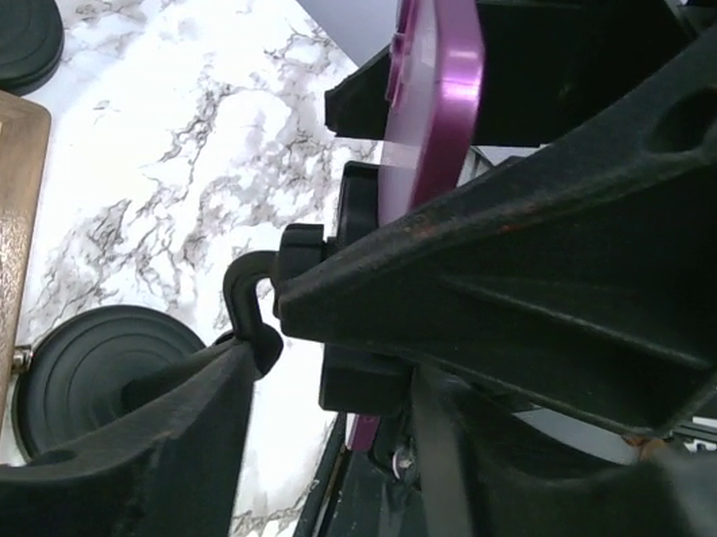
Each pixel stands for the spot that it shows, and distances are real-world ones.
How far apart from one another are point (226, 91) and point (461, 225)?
1.269 feet

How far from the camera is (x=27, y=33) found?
31.8 centimetres

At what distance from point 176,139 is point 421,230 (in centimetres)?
33.4

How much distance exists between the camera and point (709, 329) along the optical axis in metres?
0.087

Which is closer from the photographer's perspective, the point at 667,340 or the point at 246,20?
the point at 667,340

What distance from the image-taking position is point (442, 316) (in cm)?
10.3

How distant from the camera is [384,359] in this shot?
0.129m

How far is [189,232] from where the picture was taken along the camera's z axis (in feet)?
1.192

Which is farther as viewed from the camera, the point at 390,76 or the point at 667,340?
the point at 390,76

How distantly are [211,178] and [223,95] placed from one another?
7.9 centimetres

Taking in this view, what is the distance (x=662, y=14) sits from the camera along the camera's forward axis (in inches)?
4.85

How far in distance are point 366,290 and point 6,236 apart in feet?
0.804

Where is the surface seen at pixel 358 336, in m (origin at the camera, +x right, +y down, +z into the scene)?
(0.000, 0.014, 0.111)

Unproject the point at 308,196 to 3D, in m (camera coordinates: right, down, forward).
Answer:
(-0.042, -0.060, 0.449)

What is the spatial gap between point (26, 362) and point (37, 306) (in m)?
0.037

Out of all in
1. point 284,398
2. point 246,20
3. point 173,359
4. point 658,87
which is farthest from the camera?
point 246,20

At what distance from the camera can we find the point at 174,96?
15.44 inches

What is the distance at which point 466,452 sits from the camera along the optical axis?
3.06 inches

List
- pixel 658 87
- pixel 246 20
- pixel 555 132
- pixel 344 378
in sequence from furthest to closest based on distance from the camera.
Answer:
pixel 246 20
pixel 555 132
pixel 344 378
pixel 658 87

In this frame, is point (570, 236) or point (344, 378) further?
point (344, 378)

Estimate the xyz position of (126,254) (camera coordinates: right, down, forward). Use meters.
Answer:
(-0.145, -0.009, 0.329)

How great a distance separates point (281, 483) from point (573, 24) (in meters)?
0.313

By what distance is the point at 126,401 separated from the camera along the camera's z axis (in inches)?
11.21
